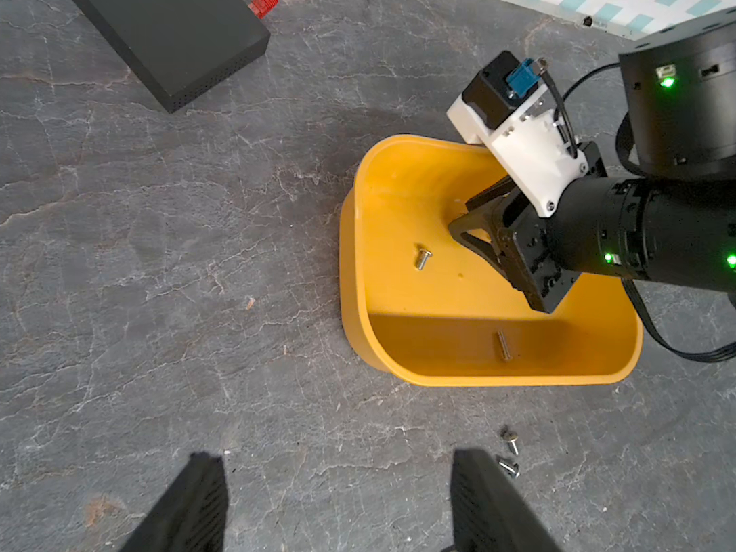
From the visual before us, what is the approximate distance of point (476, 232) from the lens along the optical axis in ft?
1.30

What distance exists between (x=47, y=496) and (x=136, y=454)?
1.87 inches

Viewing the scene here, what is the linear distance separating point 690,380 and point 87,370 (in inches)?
21.12

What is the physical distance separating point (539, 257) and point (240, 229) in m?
0.21

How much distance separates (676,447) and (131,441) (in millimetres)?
465

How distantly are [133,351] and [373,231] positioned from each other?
0.631ft

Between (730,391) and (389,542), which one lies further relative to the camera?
(730,391)

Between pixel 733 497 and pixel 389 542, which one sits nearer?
pixel 389 542

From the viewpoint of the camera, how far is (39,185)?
0.903 ft

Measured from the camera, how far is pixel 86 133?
0.961 ft

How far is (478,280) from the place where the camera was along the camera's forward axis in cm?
40.3

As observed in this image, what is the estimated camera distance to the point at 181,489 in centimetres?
8.2

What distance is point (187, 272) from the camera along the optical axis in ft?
1.00

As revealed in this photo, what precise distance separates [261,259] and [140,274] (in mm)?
82

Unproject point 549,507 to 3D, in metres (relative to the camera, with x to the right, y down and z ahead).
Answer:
(0.139, 0.166, 0.389)

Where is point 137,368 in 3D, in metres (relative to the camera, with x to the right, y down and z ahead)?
(-0.146, 0.054, 0.282)

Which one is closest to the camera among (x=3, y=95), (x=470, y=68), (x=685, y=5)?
(x=3, y=95)

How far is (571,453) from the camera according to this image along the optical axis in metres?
0.41

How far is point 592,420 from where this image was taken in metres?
0.43

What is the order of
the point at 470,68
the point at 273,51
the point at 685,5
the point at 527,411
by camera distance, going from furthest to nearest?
1. the point at 685,5
2. the point at 470,68
3. the point at 527,411
4. the point at 273,51

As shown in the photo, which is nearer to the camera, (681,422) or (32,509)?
(32,509)

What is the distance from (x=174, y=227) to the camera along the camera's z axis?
0.31 metres

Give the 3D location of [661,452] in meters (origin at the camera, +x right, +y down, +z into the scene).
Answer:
(0.261, 0.145, 0.452)
